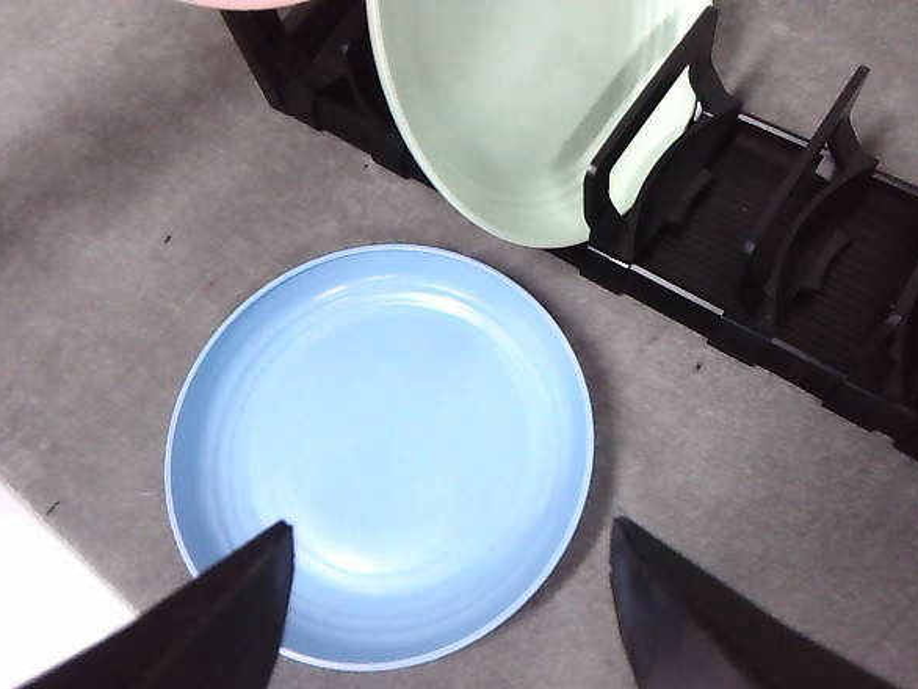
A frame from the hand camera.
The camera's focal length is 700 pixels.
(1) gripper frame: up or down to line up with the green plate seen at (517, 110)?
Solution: It's up.
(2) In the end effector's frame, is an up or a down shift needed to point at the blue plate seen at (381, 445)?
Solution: The gripper should go down.
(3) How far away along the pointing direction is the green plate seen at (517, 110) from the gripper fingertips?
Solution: It's 25.3 centimeters.
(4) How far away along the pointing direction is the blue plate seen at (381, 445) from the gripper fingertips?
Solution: It's 20.2 centimeters.
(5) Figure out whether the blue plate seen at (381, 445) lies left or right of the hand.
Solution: From what I can see, left.
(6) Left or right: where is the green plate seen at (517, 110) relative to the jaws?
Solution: I'd say right.
